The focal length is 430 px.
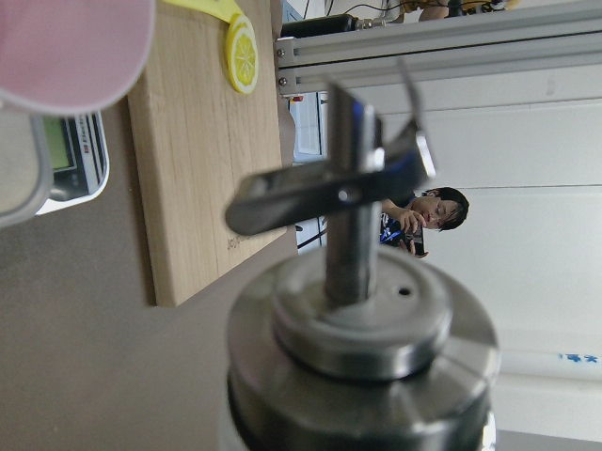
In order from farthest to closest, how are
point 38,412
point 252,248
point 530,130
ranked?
point 530,130
point 252,248
point 38,412

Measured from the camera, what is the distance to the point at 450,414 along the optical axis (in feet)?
0.42

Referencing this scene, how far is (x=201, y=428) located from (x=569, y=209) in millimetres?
2449

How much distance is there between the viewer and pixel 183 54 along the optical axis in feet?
1.05

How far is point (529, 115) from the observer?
224.6 centimetres

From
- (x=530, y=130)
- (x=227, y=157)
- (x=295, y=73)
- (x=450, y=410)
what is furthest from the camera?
(x=530, y=130)

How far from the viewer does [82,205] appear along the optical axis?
249 millimetres

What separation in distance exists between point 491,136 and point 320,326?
8.020ft

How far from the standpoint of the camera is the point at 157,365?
12.45 inches

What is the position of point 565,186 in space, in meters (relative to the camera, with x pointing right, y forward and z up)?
(1.381, 2.275, 0.198)

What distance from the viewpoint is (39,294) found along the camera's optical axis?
22.3 centimetres

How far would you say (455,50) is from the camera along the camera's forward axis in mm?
480

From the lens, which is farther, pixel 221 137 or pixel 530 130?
pixel 530 130

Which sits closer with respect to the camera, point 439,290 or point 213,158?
point 439,290

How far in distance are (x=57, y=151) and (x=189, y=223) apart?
125 millimetres

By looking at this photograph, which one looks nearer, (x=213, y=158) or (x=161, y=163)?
(x=161, y=163)

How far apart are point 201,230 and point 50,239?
0.13m

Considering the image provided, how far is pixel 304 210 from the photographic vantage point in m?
0.14

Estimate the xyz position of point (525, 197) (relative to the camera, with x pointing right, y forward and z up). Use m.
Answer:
(1.202, 2.343, 0.142)

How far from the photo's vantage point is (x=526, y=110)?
88.41 inches

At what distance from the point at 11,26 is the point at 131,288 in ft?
0.64

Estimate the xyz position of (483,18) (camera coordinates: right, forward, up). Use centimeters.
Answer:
(19.7, 47.0, 22.3)

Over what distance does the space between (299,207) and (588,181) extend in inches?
101.44
